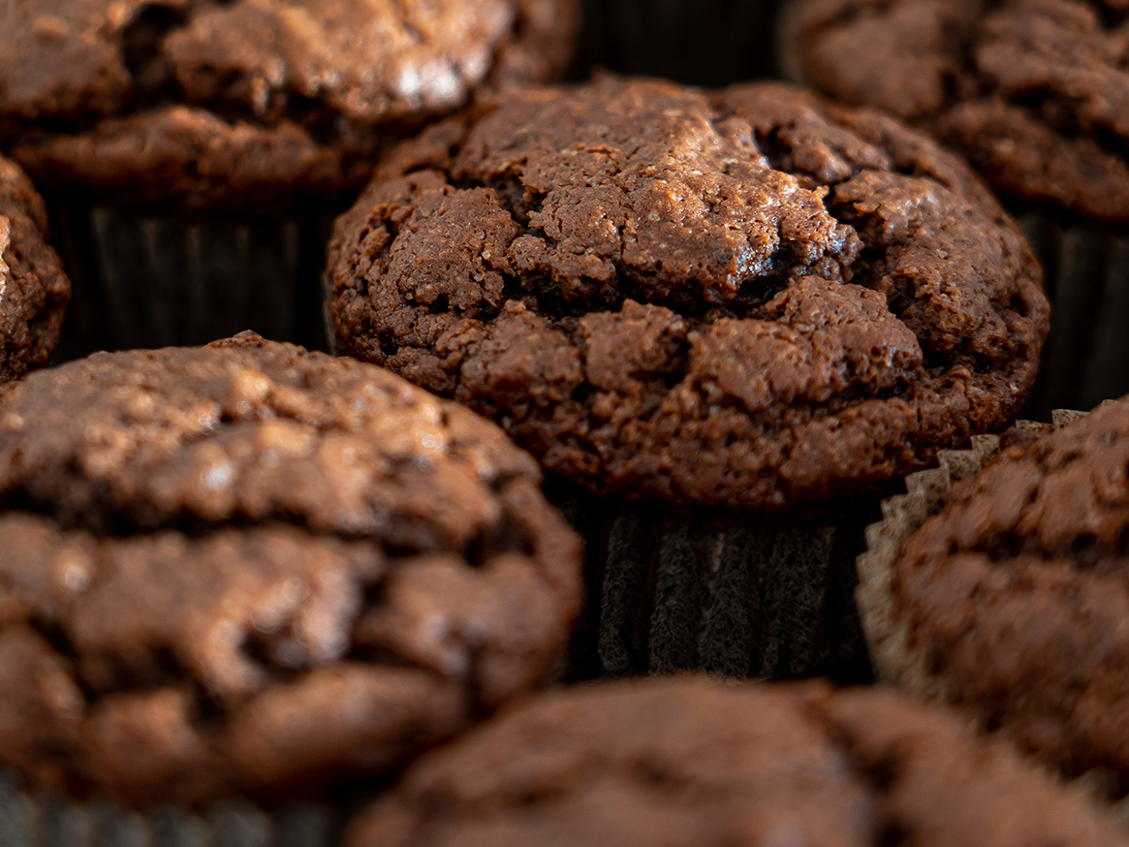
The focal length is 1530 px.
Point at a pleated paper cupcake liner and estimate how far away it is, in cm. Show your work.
Location: (716, 593)
Edge pixels: (588, 584), (853, 605)
Size in pixels = √((853 - 588)² + (605 - 584)²) = 266 px
Physical size ≈ 2.8 cm
Distance from the camera = focal length · physical size / size in pixels = 1530 · 2.8 / 266 = 16.1 cm
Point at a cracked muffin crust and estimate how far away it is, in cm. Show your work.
Location: (694, 287)
Edge pixels: (333, 246), (1043, 333)
Size in pixels = √((1043 - 333)² + (333 - 246)²) = 715 px
Physical size ≈ 7.3 cm
Distance from the camera = focal length · physical size / size in pixels = 1530 · 7.3 / 715 = 15.6 cm
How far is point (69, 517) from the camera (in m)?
0.129
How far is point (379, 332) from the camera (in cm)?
15.9
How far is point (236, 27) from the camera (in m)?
0.179
